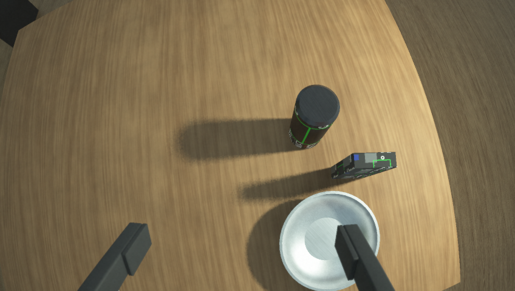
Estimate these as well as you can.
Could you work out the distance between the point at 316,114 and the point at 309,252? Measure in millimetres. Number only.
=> 221
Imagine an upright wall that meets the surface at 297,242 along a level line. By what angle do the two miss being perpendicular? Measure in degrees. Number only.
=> 25
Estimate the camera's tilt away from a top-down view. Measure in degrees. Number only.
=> 13
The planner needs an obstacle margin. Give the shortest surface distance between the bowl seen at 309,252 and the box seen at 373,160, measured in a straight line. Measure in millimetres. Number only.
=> 22
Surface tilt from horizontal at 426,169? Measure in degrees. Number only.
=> 0
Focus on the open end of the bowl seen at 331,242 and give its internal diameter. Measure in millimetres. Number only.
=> 141
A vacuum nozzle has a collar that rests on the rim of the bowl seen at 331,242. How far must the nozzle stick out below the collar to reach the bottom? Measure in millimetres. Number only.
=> 40
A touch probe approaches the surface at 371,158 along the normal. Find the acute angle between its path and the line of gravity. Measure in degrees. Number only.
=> 0
